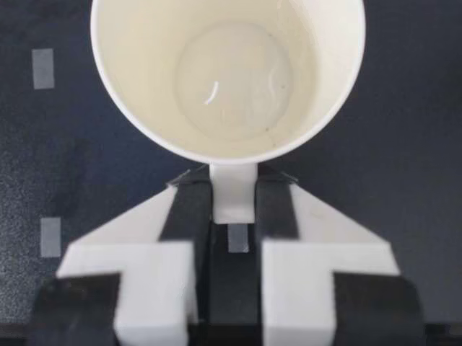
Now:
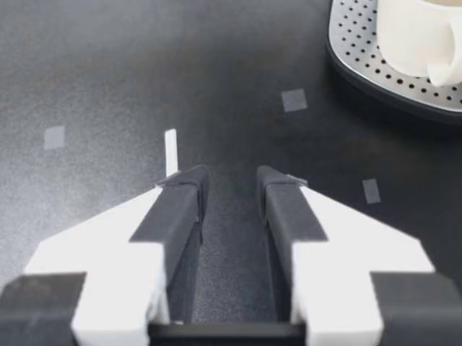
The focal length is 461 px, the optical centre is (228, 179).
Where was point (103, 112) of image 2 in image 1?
out of view
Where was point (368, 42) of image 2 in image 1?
out of view
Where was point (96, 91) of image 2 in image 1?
out of view
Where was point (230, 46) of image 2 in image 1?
out of view
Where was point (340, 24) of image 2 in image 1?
out of view
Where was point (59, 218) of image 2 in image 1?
out of view
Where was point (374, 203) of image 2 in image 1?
[41, 93]
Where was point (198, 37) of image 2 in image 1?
out of view
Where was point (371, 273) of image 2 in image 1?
on the gripper
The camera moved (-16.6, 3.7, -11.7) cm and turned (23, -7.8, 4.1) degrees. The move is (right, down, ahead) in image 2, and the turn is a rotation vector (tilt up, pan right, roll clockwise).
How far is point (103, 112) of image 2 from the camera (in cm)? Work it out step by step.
Match in image 1: out of view, so can't triangulate
Depth ≈ 40.8 cm
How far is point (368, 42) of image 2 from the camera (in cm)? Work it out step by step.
Match in image 1: out of view, so can't triangulate
Depth ≈ 36.1 cm
